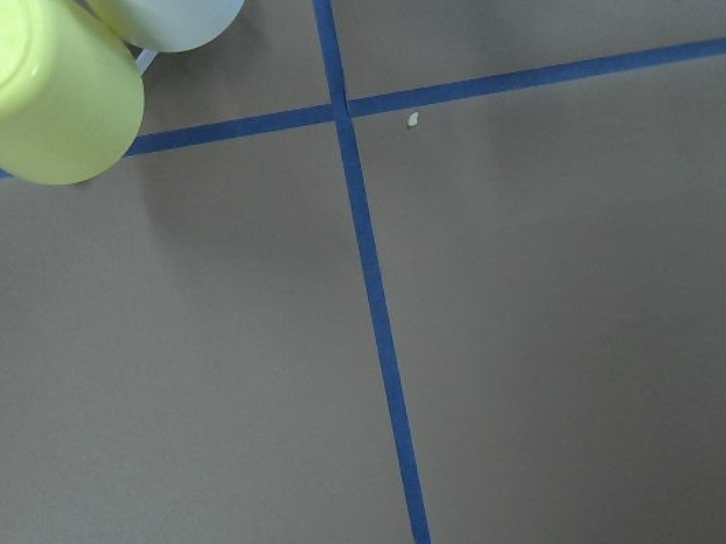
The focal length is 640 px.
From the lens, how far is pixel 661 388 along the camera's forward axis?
1.223ft

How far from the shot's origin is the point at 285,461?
357 mm

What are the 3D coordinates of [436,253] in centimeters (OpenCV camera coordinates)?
(4.2, -1.0, 36.2)

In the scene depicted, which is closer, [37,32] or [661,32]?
[37,32]

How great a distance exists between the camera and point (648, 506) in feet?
1.224

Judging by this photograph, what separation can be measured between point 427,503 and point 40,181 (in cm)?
26.1

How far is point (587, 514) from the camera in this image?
370 mm

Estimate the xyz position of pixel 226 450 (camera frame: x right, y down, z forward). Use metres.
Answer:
(-0.077, 0.100, 0.354)

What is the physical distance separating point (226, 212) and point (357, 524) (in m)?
0.192

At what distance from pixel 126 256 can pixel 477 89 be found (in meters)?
0.217

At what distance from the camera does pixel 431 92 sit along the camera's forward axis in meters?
0.361

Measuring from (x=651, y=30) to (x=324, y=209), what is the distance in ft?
0.707

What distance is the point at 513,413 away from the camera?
0.366 m

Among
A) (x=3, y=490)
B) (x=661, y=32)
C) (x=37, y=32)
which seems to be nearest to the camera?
(x=37, y=32)

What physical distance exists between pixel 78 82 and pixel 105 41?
35 mm

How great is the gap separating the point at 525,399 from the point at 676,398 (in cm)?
9.1

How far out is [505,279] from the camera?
1.198 ft

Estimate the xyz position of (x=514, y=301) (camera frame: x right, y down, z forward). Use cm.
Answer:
(8.7, 1.7, 36.6)

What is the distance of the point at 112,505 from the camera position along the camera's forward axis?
0.350 metres

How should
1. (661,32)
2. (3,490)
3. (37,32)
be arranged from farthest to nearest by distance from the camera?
(661,32) → (3,490) → (37,32)

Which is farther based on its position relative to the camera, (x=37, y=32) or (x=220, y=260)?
(x=220, y=260)

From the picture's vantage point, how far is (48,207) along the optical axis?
0.346 meters
